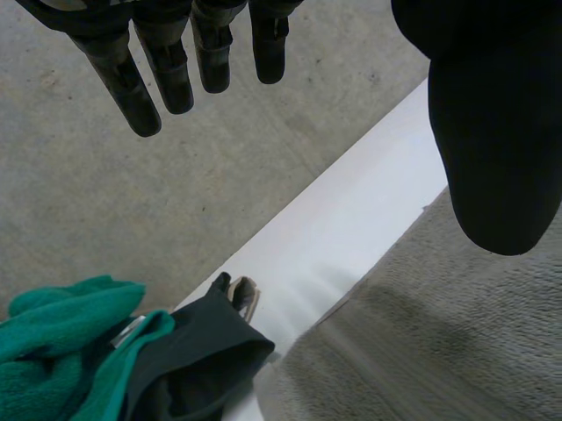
Relative to the camera, is the green cloth at x=62, y=343 nearer than pixel x=299, y=247?
yes

Find the distance between pixel x=417, y=93 and the camera.
66.8 centimeters

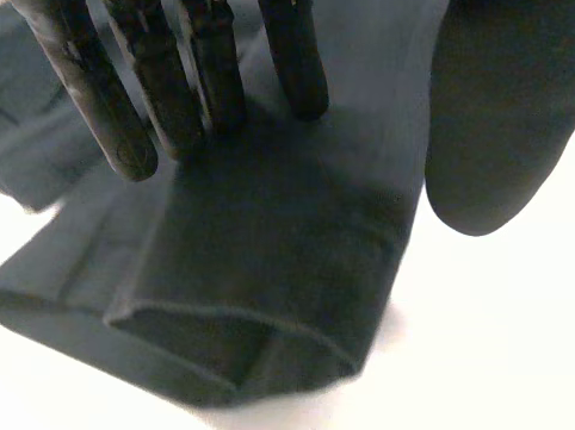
Find the distance between pixel x=562, y=297 and the camera.
25.6 centimeters

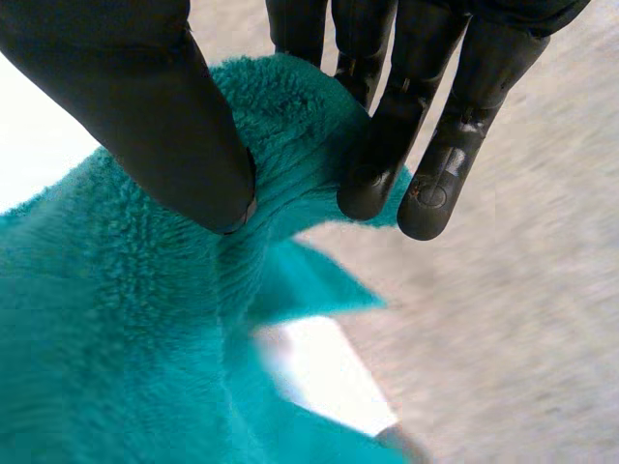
Find the distance between pixel x=547, y=72 and the camera.
50.6 centimeters

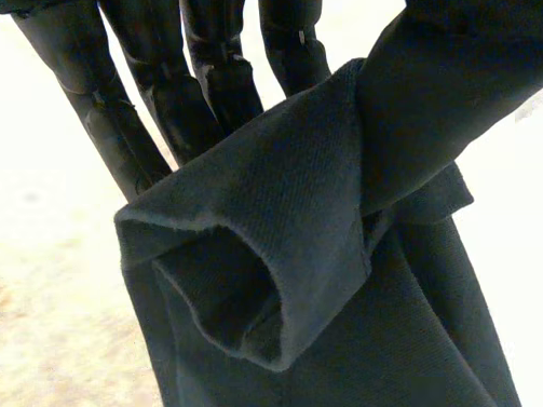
Find the distance between the pale bench at x=26, y=287 and the camera.
55.4 centimeters

